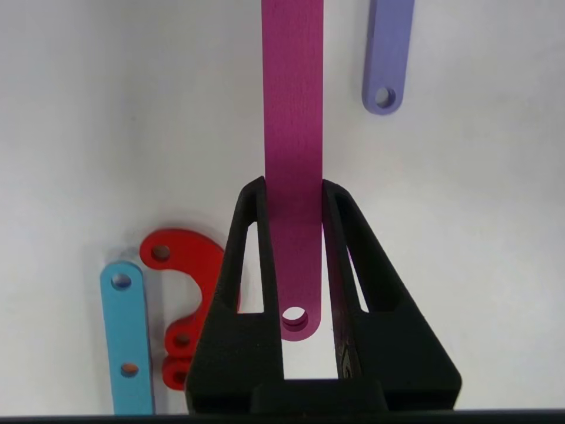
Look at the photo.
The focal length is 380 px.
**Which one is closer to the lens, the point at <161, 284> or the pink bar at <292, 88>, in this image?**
Looks like the pink bar at <292, 88>.

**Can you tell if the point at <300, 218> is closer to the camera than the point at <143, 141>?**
yes

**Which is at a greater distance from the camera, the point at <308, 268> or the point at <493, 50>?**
The point at <493, 50>, by depth.

